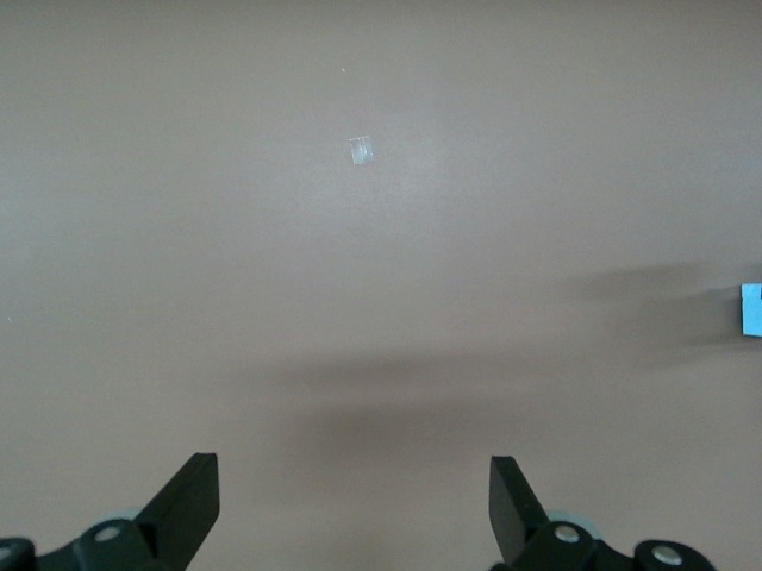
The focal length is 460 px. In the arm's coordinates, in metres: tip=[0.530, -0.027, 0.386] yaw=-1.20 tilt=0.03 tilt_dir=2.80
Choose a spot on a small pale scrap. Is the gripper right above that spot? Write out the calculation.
Small pale scrap: pixel (361, 145)
Going straight down, the gripper lands at: (383, 306)
Gap right in the image ≈ -0.021 m
Gap up in the image ≈ 0.188 m
Image right, in the arm's axes = (cos(yaw), sin(yaw)) = (cos(-1.20), sin(-1.20)) = (0.362, -0.932)
Image up, in the arm's axes = (-sin(yaw), cos(yaw)) = (0.932, 0.362)
Move = gap right * image right + gap up * image up = -0.021 * (0.362, -0.932) + 0.188 * (0.932, 0.362) = (0.168, 0.088) m
New position = tip + move = (0.530, -0.027) + (0.168, 0.088) = (0.698, 0.061) m
Distance to move = sqrt(0.168^2 + 0.088^2) = 0.190 m
Lined up (within 0.02 m)? 0.190 >= 0.02, so no
